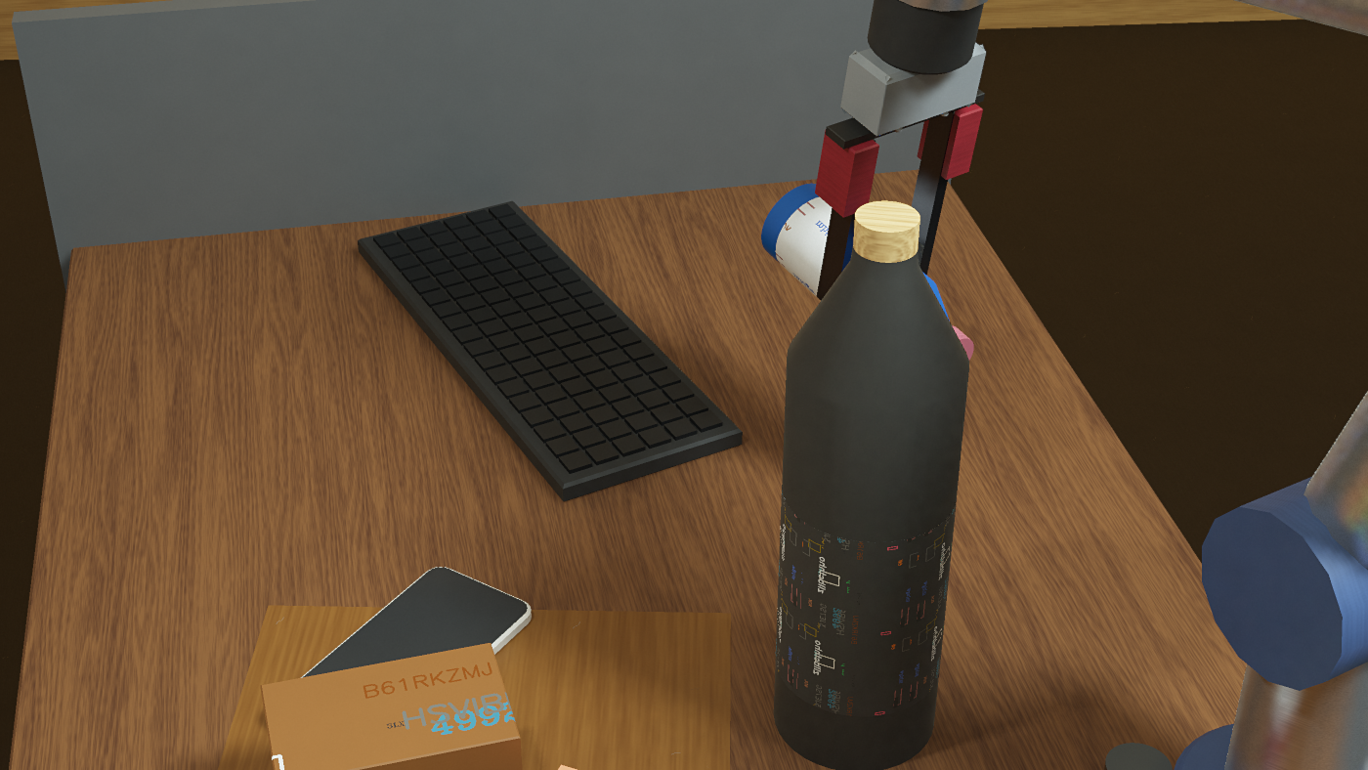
In this picture, how far from the camera is the bottle @ (868, 505), in centimetres? Roughly is fine. Don't use digits.
Answer: ninety-four centimetres
Judging by depth only, is the keyboard @ (547, 350) nearer to the viewer than the surface at (793, 617)? True or false?
Answer: false
I want to know how far the surface at (327, 224) is from the camera. In centimetres, please. Roughly is fine. Don't use digits.
Answer: one hundred fifty-three centimetres
The surface at (546, 316) or the surface at (897, 483), farther from camera?
Answer: the surface at (546, 316)
Along the viewing direction, how far away is the surface at (1263, 229), in centimetres? Roughly is fine. Don't use digits.
Answer: two hundred eighty-seven centimetres
Give an estimate of the distance between the bottle @ (868, 505) and the keyboard @ (547, 350). In centimetres, please. Roughly is fine. Don't use digits.
Answer: forty-six centimetres
The surface at (455, 685) is how far from the camera, in centimetres? Roughly is fine. Don't use digits.
Answer: ninety-eight centimetres
Would you say the surface at (140, 444) lies more than 75 centimetres from where the camera is? True or false?
Answer: true
